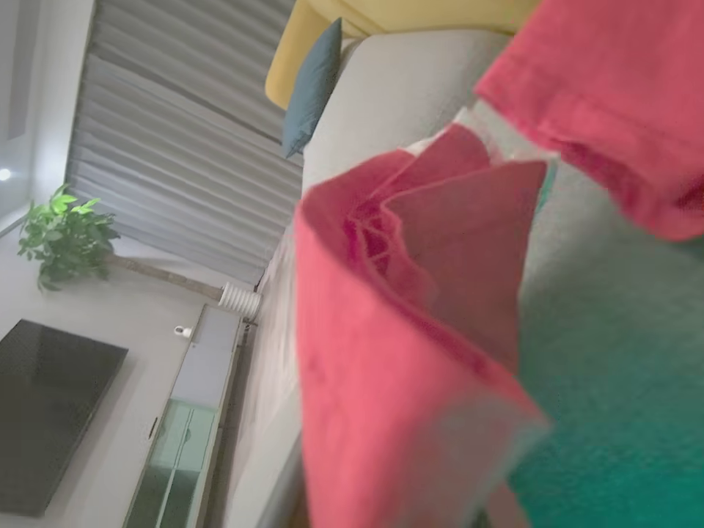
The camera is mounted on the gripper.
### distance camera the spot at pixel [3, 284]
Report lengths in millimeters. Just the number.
2852

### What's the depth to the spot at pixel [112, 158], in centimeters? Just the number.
361.3

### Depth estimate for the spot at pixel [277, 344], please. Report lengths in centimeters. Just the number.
233.1

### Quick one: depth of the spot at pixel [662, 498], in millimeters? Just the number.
86

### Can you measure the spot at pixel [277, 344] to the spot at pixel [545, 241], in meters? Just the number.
2.310

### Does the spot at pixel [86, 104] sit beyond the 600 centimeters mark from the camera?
No

